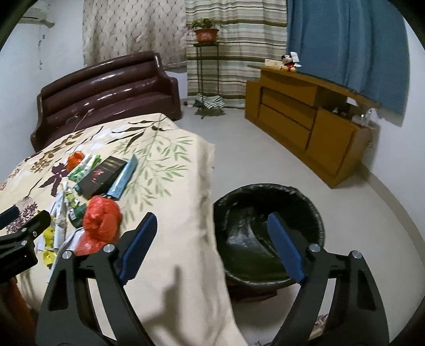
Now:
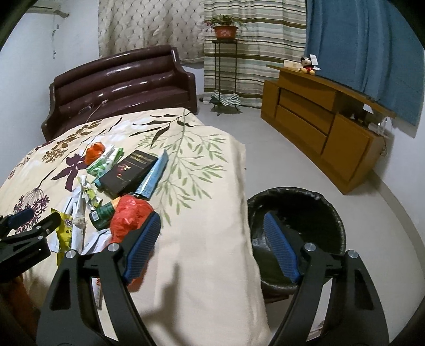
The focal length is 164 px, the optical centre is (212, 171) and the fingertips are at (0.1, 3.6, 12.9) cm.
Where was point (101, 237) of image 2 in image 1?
[77, 233]
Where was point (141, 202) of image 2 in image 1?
[108, 201]
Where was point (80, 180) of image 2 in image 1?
[62, 186]
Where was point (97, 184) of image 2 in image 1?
[76, 188]
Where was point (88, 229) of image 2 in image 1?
[69, 228]
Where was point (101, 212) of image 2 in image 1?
[78, 212]
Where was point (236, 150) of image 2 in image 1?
[202, 150]
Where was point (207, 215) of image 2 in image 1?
[166, 211]
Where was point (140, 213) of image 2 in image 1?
[106, 210]
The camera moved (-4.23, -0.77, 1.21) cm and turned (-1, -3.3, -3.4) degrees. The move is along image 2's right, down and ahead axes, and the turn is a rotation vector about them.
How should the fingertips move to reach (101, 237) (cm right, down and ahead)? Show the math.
Same point in image 1: (77, 233)
Lens distortion: too large to triangulate
Estimated depth ≈ 13.9 cm
Right of the camera ≈ -12.2 cm
Down from the camera ≈ 7.2 cm
Offset = (right, down, depth) - fingertips = (-12.2, 7.2, 13.9) - (0.1, 3.6, 12.9) = (-12.3, 3.6, 1.0) cm
Would the fingertips close on that exact spot? no
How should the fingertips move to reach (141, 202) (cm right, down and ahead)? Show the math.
Same point in image 1: (108, 201)
Lens distortion: too large to triangulate
Estimated depth ≈ 16.1 cm
Right of the camera ≈ -7.5 cm
Down from the camera ≈ 3.3 cm
Offset = (right, down, depth) - fingertips = (-7.5, 3.3, 16.1) - (0.1, 3.6, 12.9) = (-7.6, -0.3, 3.2) cm
Would the fingertips close on that exact spot? no
